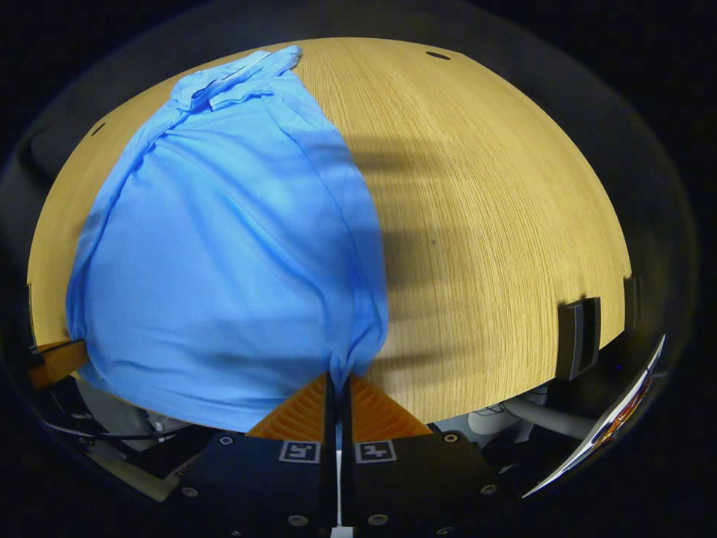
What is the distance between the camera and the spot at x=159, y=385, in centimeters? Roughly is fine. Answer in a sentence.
In camera coordinates, the spot at x=159, y=385 has a depth of 11 centimeters.

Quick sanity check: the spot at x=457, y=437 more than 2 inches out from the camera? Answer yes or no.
Yes.

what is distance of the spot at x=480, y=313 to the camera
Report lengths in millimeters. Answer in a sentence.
The spot at x=480, y=313 is at a depth of 140 millimeters.

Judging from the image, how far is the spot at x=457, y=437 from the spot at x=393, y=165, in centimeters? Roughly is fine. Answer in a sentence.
The actual distance between the spot at x=457, y=437 and the spot at x=393, y=165 is close to 18 centimeters.

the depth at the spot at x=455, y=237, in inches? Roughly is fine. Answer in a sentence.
From the viewpoint of this photo, the spot at x=455, y=237 is 6 inches away.

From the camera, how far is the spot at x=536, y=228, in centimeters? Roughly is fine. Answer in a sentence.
The spot at x=536, y=228 appears at a camera distance of 16 centimeters.

